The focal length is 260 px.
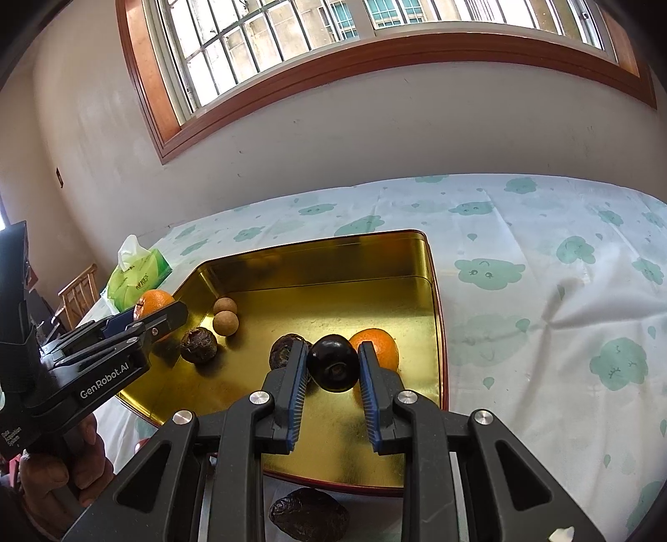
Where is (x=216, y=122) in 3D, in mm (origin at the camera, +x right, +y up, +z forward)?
(-319, 446, 557)

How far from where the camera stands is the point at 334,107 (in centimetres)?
46.4

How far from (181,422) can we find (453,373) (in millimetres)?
150

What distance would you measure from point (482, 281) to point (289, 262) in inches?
6.98

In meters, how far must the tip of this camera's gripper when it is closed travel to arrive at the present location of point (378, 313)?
0.08

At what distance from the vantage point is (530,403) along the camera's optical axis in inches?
4.15

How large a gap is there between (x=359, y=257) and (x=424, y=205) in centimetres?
17.3

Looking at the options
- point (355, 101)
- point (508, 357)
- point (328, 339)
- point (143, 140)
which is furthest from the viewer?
point (143, 140)

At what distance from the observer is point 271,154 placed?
0.59 m

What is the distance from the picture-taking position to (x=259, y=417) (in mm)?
71

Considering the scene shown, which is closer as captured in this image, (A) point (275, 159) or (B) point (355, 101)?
(B) point (355, 101)

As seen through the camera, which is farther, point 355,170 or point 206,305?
point 355,170

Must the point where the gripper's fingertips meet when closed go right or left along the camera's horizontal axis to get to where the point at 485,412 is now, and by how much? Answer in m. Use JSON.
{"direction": "right", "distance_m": 0.049}

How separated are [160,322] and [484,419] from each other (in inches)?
7.20

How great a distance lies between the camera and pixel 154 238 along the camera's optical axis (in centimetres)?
104.8

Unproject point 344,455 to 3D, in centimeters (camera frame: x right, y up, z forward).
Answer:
(0.7, -9.8, 12.4)

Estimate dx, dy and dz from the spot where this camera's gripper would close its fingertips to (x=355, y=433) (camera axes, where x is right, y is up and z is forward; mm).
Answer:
(13, -52, 4)

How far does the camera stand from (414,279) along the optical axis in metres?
0.22

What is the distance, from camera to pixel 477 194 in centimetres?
31.3

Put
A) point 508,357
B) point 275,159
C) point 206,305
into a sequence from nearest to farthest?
point 508,357
point 206,305
point 275,159

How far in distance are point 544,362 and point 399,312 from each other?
11.9cm

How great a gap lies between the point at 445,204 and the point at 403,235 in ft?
0.57

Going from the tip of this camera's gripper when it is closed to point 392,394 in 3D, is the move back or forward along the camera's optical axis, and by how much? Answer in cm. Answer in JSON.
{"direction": "back", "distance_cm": 4.8}

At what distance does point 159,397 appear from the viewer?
0.614 ft

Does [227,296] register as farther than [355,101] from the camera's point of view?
No

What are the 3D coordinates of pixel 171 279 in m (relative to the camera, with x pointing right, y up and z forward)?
(-0.285, 0.008, 0.391)

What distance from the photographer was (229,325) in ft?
0.72
